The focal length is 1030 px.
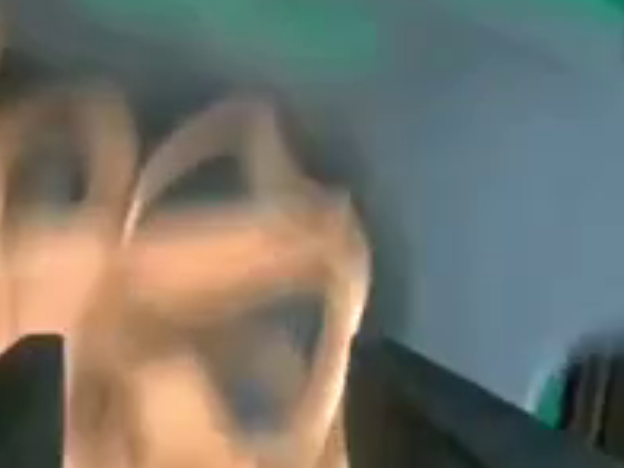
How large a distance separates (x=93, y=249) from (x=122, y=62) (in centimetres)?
4.3

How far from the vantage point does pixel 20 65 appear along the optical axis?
216 millimetres

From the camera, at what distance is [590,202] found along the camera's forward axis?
205 mm

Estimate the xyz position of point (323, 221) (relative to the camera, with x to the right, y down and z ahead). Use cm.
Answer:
(0.1, -0.3, 24.6)

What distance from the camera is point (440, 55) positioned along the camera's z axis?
19.0 cm

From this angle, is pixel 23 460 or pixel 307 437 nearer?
pixel 23 460

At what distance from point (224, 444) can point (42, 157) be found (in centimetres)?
8.0

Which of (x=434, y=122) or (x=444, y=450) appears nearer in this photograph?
(x=444, y=450)

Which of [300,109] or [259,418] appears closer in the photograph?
[300,109]

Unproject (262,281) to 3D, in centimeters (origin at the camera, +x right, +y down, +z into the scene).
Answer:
(-1.2, 1.1, 24.7)

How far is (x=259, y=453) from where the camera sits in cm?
25.0

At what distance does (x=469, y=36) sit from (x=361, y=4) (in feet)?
0.065

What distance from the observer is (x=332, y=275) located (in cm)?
25.2

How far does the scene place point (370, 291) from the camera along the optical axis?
0.841 ft

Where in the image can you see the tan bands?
(135, 297)

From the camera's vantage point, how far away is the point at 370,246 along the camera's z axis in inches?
9.90

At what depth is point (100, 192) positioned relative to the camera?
0.233 meters
